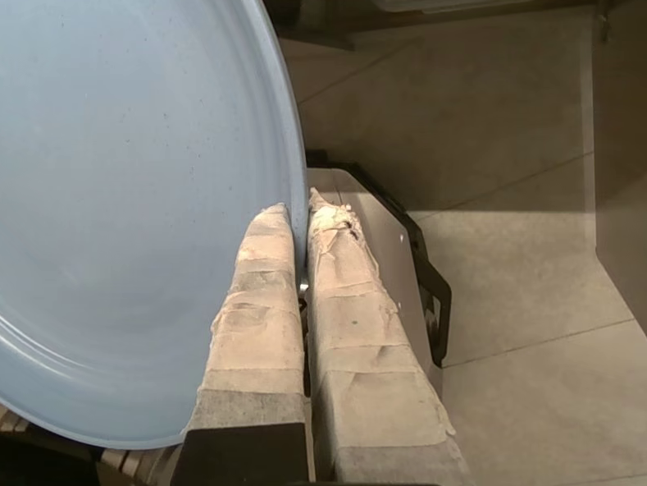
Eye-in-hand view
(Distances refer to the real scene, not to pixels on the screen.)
The direct distance between the point at [593, 350] and the point at [567, 111] works out to 19 inches.
The direct distance between the point at [621, 343] and the point at [457, 59] works out to 26 inches.
The direct distance between the point at [494, 297] and the point at [30, 255] works out to 43 inches.
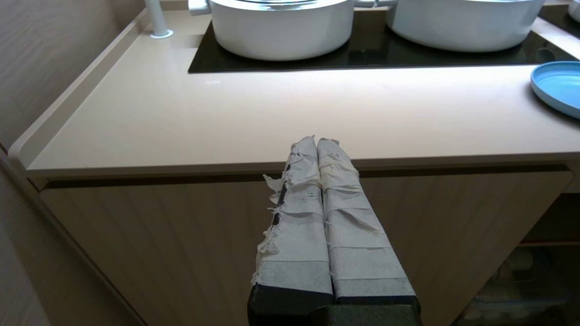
The direct distance between the point at [152, 269] and the point at [503, 295] works out to 39 inches.
The direct distance between the point at [263, 9] and the point at [185, 175] works out to 13 inches.
The direct distance between the point at [558, 180] and the point at [549, 219] works out to 19 inches.
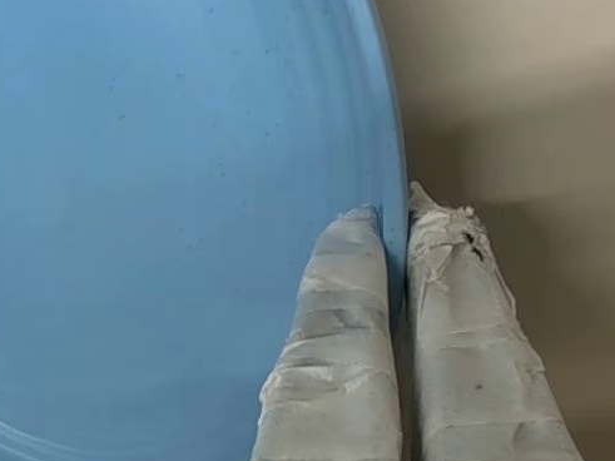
The direct distance between the point at [241, 24] and the point at [154, 341] works out to 3 inches.
The direct distance between the point at [310, 229] and the point at [569, 46] works out to 2 inches.
The direct distance between the point at [356, 99] and the point at [31, 16] works out to 3 inches.
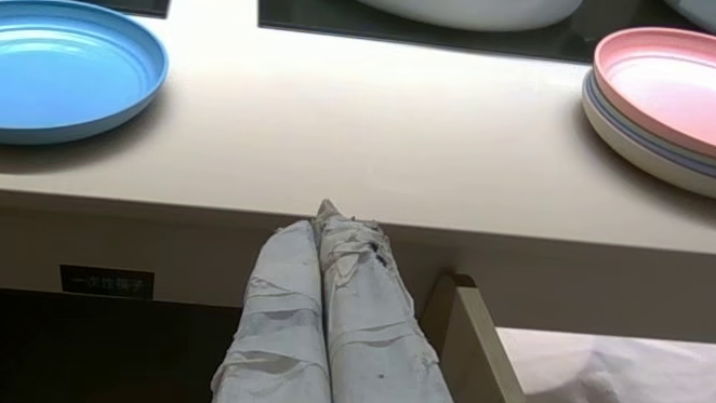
The direct distance between the point at [593, 166] and the point at [591, 15] works out to 12 inches.
The direct distance between the point at [348, 91] and the point at [450, 40] works out to 6 inches.
The direct distance between the point at [299, 30] and the point at [589, 25] works out to 13 inches.
